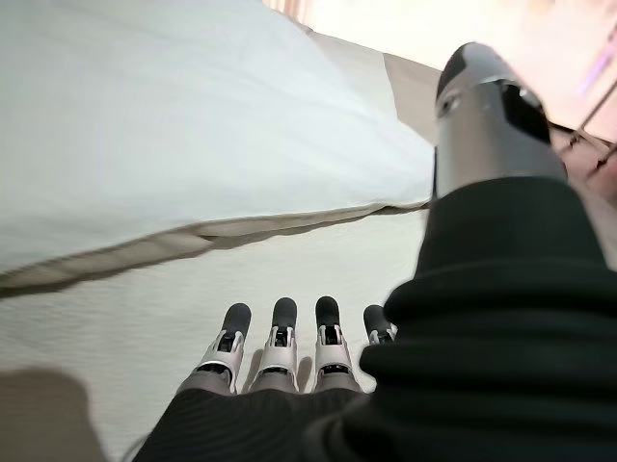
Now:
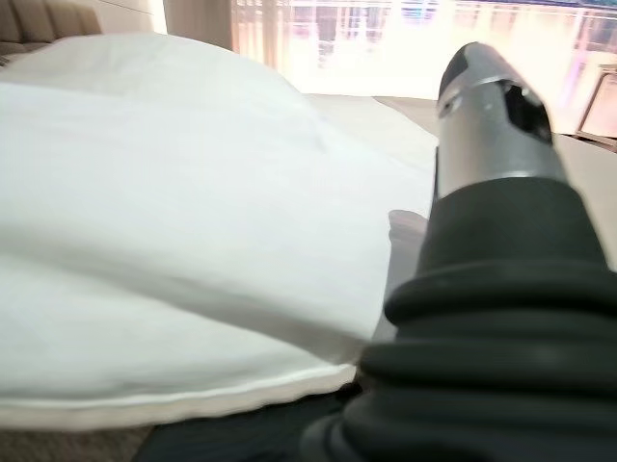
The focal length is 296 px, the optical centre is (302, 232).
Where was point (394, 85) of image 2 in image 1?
[421, 37]
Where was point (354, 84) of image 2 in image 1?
[381, 25]
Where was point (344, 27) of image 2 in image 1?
out of view
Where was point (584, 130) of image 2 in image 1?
[587, 127]
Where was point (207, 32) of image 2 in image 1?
out of view
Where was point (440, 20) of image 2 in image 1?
out of view
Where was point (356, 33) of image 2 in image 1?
out of view
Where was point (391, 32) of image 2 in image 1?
out of view
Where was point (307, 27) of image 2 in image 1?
out of view
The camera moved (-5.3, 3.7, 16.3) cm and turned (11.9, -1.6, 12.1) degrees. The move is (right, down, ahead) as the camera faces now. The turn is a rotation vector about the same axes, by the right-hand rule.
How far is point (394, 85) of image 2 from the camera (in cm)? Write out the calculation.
Match in image 1: (421, 37)
Lens distortion: small
With the camera's turn undone = (421, 37) rotated by (-11.9, 1.6, -12.1) degrees = (384, 95)
Shift in x = 384 − 394 = -10 px
Pixels from centre = 384 − 302 = 82 px
Depth = (focal length × move right − pixels from centre × move ahead) ÷ shift = (296 × (-5.3) − 82 × 16.3) ÷ (-10) = (-1568.8 − 1336.6) ÷ (-10) = -2905.4 ÷ (-10) = 290.5 cm
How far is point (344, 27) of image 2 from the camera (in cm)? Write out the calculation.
Match in image 1: out of view, so can't triangulate
Depth by eye ≈ 268.1 cm
